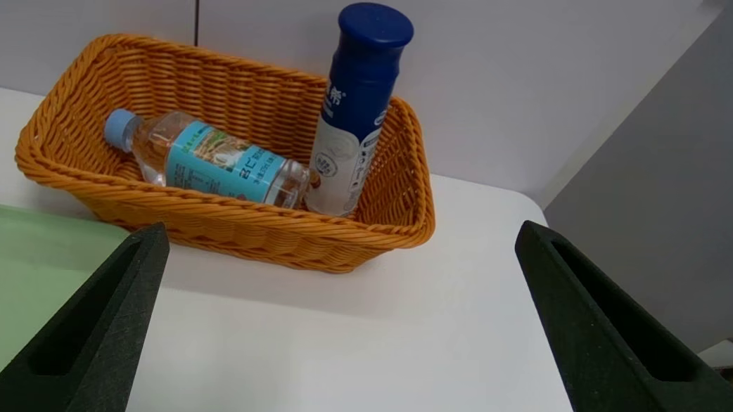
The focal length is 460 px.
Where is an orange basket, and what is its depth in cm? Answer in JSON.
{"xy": [143, 74], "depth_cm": 42.1}
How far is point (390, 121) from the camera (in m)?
0.430
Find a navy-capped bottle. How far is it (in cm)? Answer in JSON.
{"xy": [377, 29], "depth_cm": 28.3}
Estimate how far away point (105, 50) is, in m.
0.390
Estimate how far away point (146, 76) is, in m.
0.420
